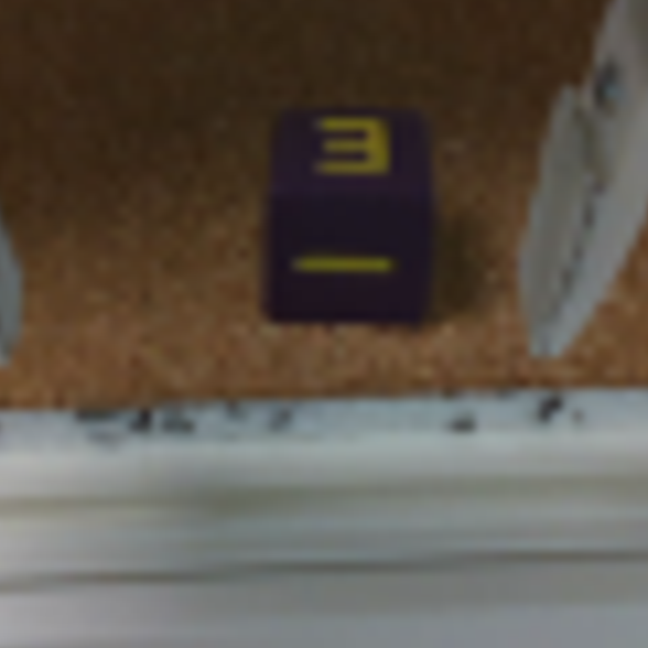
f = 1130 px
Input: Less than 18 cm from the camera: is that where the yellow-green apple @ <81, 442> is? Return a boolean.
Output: This image doesn't seem to have a yellow-green apple in it.
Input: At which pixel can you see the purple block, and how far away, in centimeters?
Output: <351, 210>, 22.2 cm
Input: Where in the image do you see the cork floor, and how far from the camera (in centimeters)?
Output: <113, 70>, 33.2 cm
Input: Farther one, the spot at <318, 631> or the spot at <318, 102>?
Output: The spot at <318, 102>
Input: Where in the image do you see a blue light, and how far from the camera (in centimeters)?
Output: I can't see the blue light here.
